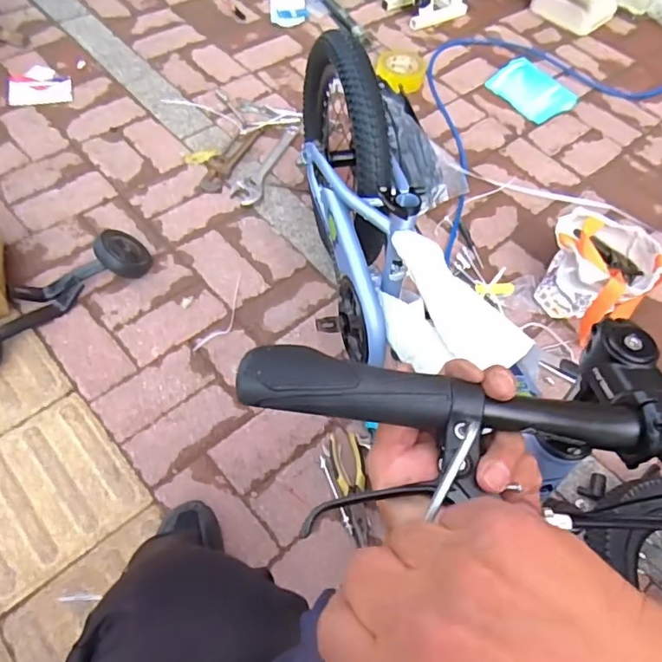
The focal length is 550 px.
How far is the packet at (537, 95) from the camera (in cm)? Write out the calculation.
Edge pixels: (500, 68), (561, 113)
Real size parallel to the image plane ≈ 21.1 cm
Apparent size = √((561 − 500)² + (113 − 68)²) = 76 px
Depth = focal length × real size ÷ apparent size = 550 × 21.1 ÷ 76 = 152.7 cm
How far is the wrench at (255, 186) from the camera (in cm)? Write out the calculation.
Edge pixels: (299, 128), (231, 197)
Real size parallel to the image plane ≈ 22.7 cm
Apparent size = √((299 − 231)² + (197 − 128)²) = 97 px
Depth = focal length × real size ÷ apparent size = 550 × 22.7 ÷ 97 = 128.7 cm
